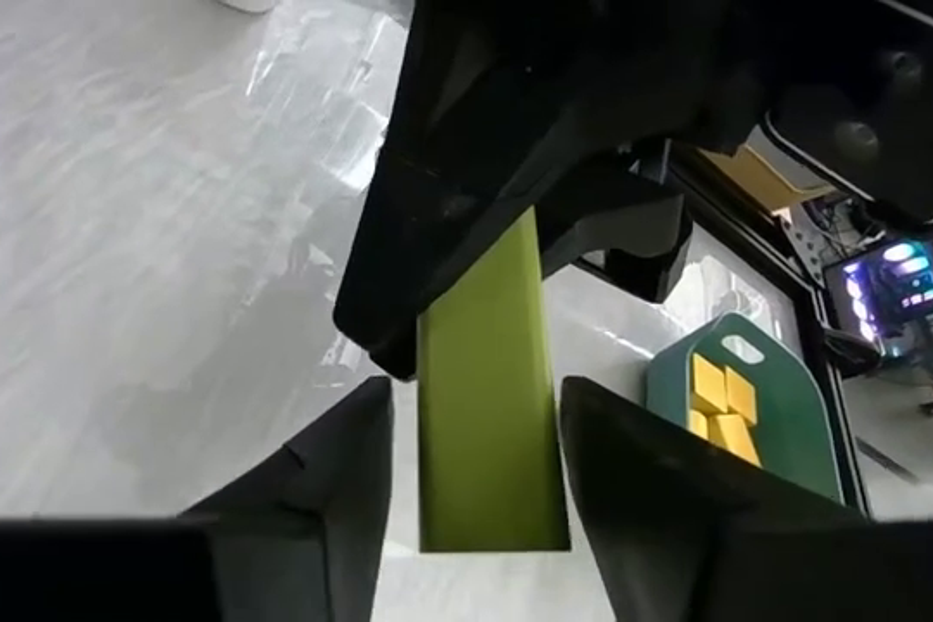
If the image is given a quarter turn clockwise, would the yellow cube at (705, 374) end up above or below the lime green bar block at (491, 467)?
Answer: below
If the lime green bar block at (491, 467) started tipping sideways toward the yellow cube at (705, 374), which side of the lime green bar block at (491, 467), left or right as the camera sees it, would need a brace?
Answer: right
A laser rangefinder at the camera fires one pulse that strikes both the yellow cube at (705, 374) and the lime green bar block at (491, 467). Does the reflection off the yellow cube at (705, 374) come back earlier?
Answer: no
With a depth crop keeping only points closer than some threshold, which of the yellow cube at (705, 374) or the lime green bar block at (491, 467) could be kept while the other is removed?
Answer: the lime green bar block
